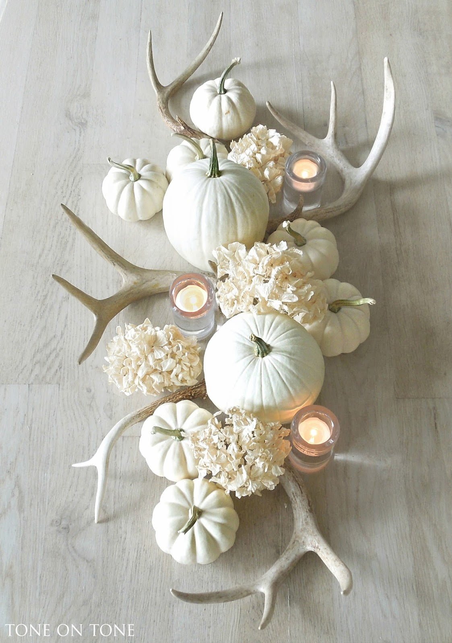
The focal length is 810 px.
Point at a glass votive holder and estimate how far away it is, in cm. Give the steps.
Location: (313, 439)
Endpoints: (306, 472), (319, 406)
Size in the image = √((319 − 306)² + (472 − 406)²) = 67 px
Actual size ≈ 8.4 cm
Depth = focal length × actual size ÷ size in the image = 810 × 8.4 ÷ 67 = 101.6 cm
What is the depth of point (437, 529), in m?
1.03
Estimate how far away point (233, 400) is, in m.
0.97
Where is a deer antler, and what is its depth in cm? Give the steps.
Location: (287, 558)
Endpoints: (186, 602), (315, 525)
Size in the image = √((315 − 186)² + (602 − 525)²) = 150 px
Actual size ≈ 18.1 cm
Depth = focal length × actual size ÷ size in the image = 810 × 18.1 ÷ 150 = 97.7 cm
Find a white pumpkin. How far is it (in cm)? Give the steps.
Location: (213, 209)
Endpoints: (169, 241), (257, 178)
Size in the image = √((257 − 169)² + (241 − 178)²) = 108 px
Actual size ≈ 13.9 cm
Depth = focal length × actual size ÷ size in the image = 810 × 13.9 ÷ 108 = 104.2 cm
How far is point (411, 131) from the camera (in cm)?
131.8
